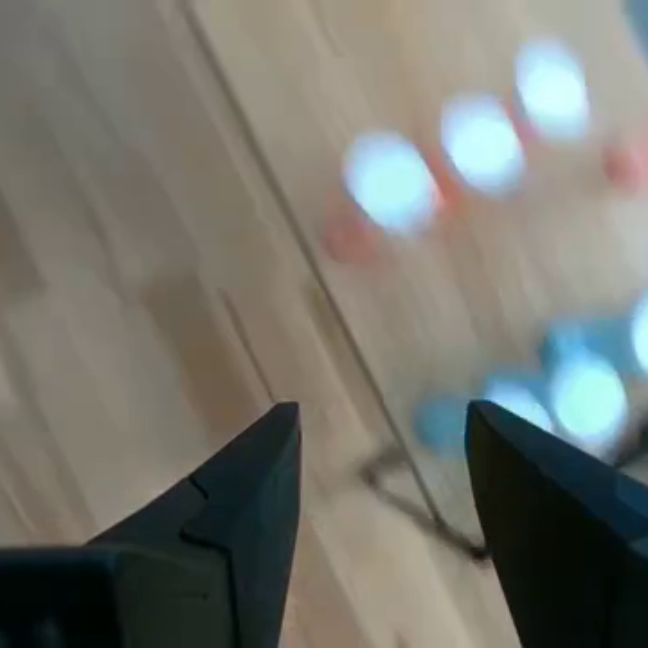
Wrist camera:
How far does the TCP still need to travel forward to reach the level of the white cap at (391, 186)?
Answer: about 8.3 cm
